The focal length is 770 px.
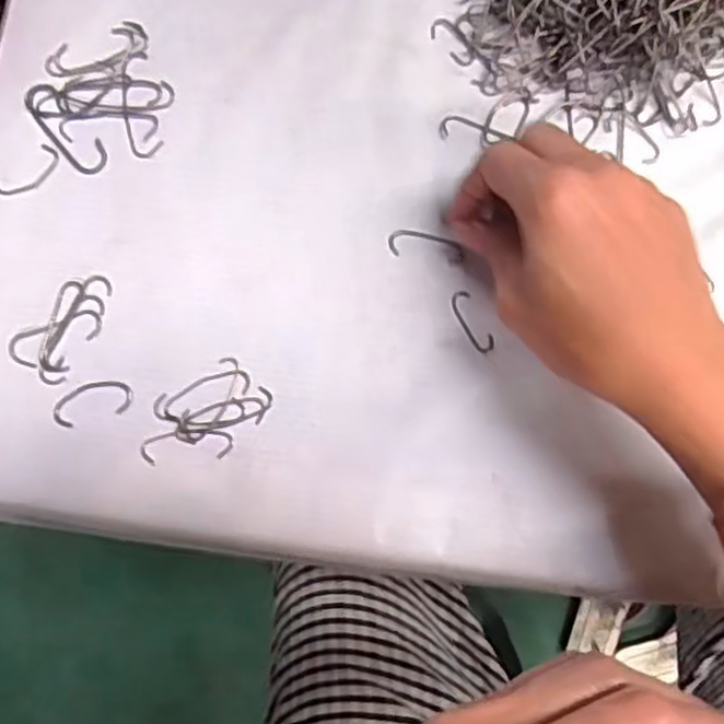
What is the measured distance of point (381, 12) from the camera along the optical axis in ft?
1.222

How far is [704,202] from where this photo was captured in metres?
0.346

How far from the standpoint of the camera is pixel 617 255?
261 mm

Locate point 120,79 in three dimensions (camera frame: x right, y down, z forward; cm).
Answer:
(-11.7, -13.7, 37.5)

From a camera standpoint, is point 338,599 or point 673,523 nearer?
point 673,523

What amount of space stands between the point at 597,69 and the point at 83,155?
0.795ft

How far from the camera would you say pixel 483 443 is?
333 mm

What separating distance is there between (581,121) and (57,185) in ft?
0.812

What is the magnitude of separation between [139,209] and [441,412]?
17.1 centimetres

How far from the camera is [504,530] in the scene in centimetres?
32.7

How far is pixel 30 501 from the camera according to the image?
0.345 meters

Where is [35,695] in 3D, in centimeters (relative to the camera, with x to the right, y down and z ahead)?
(-48.0, 49.0, 113.9)

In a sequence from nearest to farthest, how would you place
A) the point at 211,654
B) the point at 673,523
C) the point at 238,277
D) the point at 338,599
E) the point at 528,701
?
the point at 528,701 → the point at 673,523 → the point at 238,277 → the point at 338,599 → the point at 211,654

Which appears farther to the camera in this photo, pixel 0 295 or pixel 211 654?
pixel 211 654

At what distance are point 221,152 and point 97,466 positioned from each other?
15.7 cm

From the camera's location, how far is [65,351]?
13.94 inches

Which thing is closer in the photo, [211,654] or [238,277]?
[238,277]

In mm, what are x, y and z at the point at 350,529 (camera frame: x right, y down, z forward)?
(-5, 72, 331)

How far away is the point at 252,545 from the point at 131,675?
91.7cm

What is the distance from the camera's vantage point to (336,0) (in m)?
0.375

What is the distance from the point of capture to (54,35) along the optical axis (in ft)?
1.241

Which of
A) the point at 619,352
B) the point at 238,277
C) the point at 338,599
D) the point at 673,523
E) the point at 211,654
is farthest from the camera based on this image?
the point at 211,654

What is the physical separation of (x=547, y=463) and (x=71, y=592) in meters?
1.005
